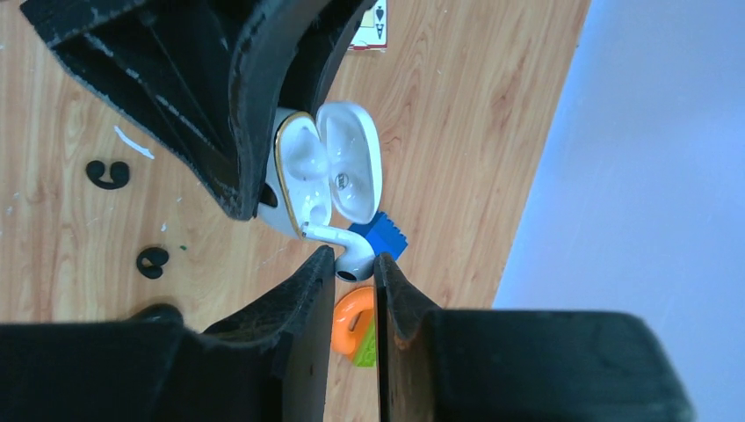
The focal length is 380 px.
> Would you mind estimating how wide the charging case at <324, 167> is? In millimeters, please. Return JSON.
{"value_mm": 42}
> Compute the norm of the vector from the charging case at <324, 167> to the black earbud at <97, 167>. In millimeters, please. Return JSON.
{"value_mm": 223}
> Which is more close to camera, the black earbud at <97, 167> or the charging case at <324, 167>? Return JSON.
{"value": "charging case"}
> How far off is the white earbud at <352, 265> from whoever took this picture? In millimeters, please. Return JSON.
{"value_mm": 138}
